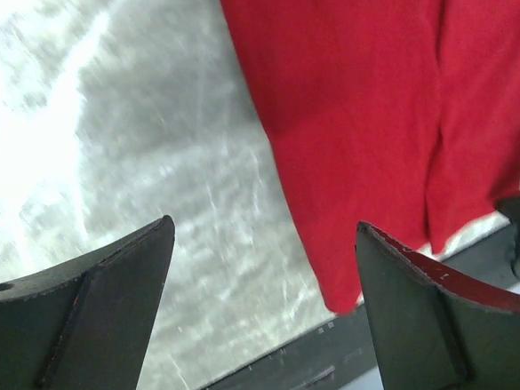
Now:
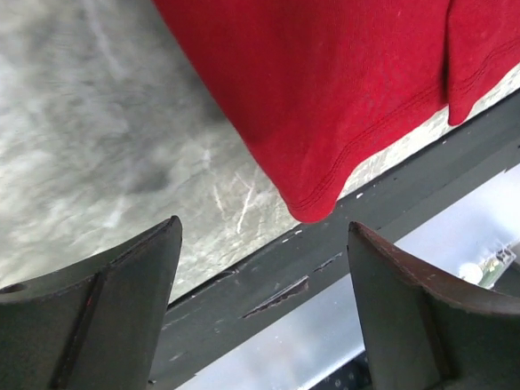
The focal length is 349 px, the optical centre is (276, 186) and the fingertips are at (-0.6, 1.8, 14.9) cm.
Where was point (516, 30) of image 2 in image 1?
[470, 199]
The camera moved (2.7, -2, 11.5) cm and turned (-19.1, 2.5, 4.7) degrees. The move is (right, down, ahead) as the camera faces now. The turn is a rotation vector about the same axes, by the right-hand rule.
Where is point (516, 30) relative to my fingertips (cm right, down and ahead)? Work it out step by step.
In image 1: (470, 199)
Lens distortion: small
Without the rotation = (470, 199) rotated by (19.1, -2.5, -4.7) degrees = (455, 64)
Shift in x = 455 - 516 = -61 px
Pixels from centre = 455 - 276 = 179 px
Depth = (focal length × move right - pixels from centre × move ahead) / shift = (349 × 2.7 - 179 × 11.5) / (-61) = (942.3 - 2058.5) / (-61) = -1116.2 / (-61) = 18.3 cm
Right of the camera ≈ 12.7 cm
Down from the camera ≈ -8.3 cm
Offset = (right, down, depth) - fingertips = (12.7, -8.3, 18.3) - (-0.6, 1.8, 14.9) = (13.3, -10.1, 3.4) cm
Would closing now pinch that exact spot? no
